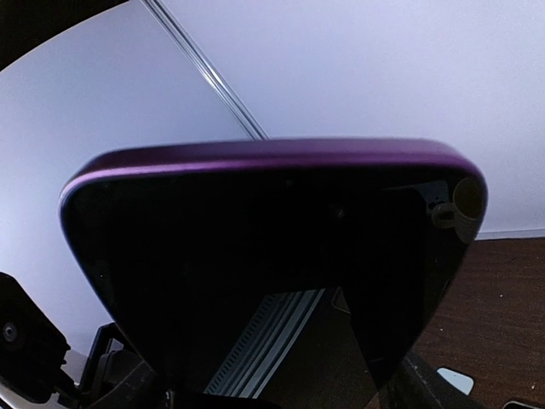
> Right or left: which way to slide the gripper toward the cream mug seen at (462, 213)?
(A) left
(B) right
B
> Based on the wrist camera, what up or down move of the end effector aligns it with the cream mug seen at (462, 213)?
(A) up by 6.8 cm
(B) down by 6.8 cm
A
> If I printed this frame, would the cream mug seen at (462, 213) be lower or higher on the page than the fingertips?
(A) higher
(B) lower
A
